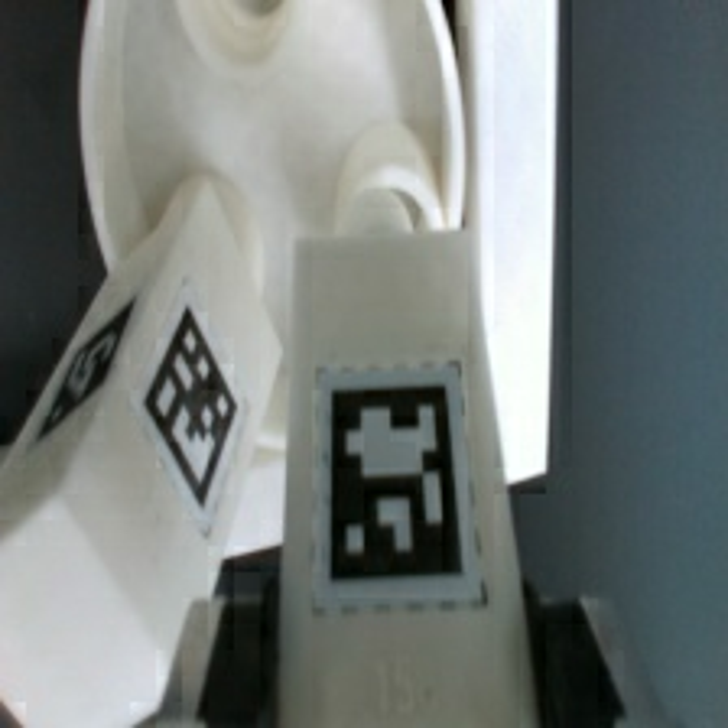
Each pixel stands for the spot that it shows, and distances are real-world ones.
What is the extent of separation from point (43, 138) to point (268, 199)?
0.07 m

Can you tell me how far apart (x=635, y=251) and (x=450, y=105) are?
0.287 ft

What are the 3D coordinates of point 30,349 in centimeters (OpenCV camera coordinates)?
(-12.3, -0.2, 18.7)

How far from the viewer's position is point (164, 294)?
11.9 cm

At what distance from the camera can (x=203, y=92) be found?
0.15 metres

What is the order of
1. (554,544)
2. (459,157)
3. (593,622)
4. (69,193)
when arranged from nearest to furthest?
1. (593,622)
2. (459,157)
3. (69,193)
4. (554,544)

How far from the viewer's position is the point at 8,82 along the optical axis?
0.519 feet

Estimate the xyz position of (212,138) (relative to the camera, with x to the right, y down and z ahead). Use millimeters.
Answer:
(-47, -37, 154)

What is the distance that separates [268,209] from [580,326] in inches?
4.49

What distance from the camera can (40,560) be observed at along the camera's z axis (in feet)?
0.31

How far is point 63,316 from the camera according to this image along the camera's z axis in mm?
184

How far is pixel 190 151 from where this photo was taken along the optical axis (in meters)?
0.15

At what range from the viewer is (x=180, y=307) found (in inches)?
4.80

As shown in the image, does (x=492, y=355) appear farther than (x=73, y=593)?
Yes

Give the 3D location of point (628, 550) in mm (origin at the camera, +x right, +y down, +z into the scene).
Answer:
(113, 47, 224)

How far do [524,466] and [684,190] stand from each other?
0.07 meters

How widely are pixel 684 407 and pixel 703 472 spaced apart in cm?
2.4

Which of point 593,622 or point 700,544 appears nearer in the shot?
point 593,622

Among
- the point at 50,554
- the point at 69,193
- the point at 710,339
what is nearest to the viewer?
the point at 50,554

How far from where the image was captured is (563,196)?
0.17 metres

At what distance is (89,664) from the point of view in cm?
10.4

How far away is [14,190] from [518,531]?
20.0cm

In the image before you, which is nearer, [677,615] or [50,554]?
[50,554]
